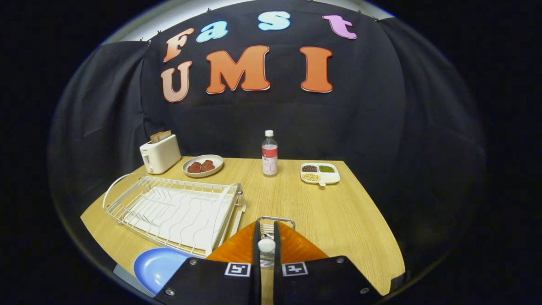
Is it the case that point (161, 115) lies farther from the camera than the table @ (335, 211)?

yes

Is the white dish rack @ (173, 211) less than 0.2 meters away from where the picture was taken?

no

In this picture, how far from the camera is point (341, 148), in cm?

Approximately 69.2 centimeters.

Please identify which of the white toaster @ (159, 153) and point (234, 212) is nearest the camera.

It looks like point (234, 212) is nearer.

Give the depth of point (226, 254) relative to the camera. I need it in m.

That's 0.075 meters.

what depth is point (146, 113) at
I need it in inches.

It's 29.5 inches away.

